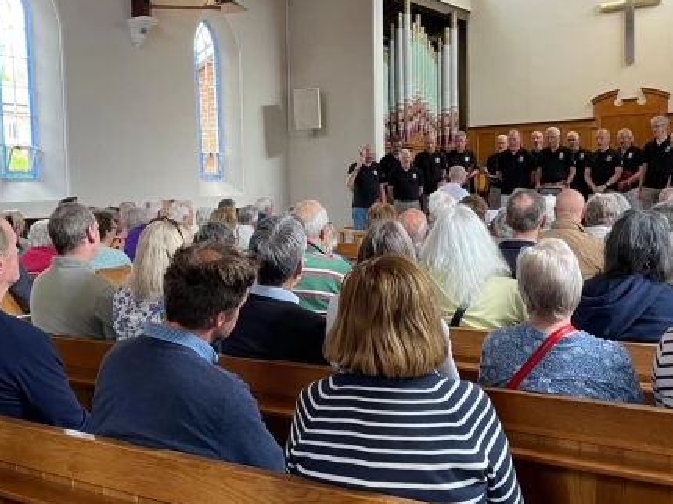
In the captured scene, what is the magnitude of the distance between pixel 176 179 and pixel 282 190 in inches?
88.0

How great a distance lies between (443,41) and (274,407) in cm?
1302

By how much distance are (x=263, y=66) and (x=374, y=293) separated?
11.2 m

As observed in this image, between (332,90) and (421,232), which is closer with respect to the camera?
(421,232)

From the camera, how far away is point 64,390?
2.19 m

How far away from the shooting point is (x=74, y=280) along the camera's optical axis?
11.4 feet

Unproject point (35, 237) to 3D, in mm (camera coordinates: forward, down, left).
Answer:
(5236, -92, 1866)

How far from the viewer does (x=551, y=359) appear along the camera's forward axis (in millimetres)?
2261

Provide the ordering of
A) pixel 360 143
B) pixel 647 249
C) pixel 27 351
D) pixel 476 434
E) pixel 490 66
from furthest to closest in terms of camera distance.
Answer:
pixel 490 66 → pixel 360 143 → pixel 647 249 → pixel 27 351 → pixel 476 434

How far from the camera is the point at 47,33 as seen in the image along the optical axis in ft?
31.2

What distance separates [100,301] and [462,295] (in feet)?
4.72

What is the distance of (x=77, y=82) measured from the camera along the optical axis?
32.0ft

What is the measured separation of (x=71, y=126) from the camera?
9672 mm

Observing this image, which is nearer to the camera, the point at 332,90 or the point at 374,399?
the point at 374,399

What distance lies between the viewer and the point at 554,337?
7.53 feet

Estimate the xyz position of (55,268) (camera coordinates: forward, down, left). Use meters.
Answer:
(3.49, 0.07, 1.16)

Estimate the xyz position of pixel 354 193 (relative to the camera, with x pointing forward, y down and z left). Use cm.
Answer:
(1143, -78, -23)

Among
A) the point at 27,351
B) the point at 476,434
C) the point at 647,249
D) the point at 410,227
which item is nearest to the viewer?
the point at 476,434

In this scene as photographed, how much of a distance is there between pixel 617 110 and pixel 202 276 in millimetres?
12996

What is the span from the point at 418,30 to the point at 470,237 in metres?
11.2

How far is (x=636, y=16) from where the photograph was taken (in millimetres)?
13479

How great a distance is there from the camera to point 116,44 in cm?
1026

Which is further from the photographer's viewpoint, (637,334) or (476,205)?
(476,205)
